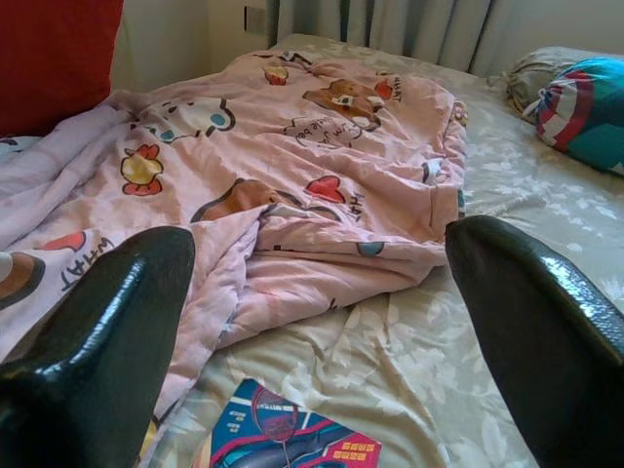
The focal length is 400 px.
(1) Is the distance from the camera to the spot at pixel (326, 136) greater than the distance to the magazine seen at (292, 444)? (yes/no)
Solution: yes
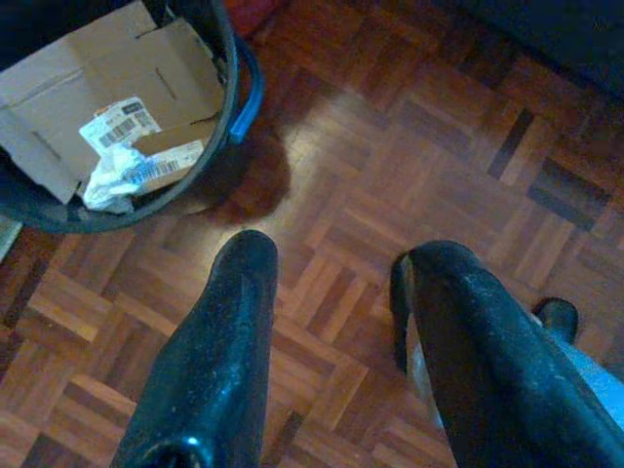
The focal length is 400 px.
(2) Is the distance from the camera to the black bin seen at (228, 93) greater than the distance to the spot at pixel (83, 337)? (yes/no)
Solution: no
